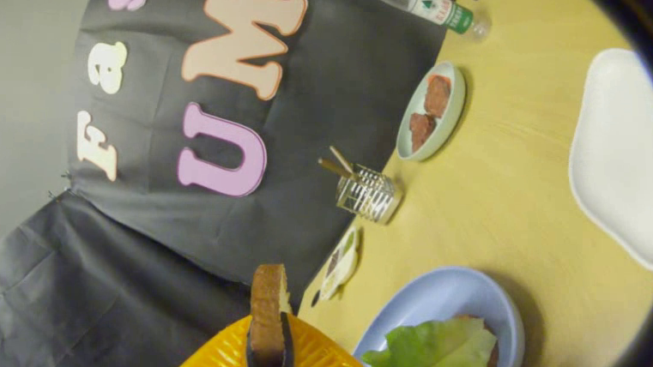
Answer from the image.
From the viewpoint of this photo, the surface at <96, 217> is 93.9 cm away.
Ranking the surface at <101, 361> and the surface at <161, 225> by depth, the farther comes out as the surface at <161, 225>.
The surface at <408, 182> is at a depth of 52.7 cm.
The surface at <55, 150> is at a depth of 99.1 cm.
The range from the camera to the surface at <188, 9> is 66.8 cm.
